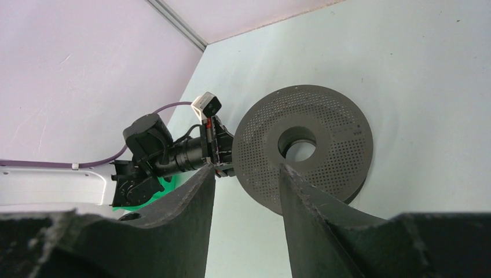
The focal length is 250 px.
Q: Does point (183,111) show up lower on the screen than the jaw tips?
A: no
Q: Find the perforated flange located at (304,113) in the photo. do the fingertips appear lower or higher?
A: lower
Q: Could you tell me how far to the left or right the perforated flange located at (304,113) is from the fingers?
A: right by 86 mm
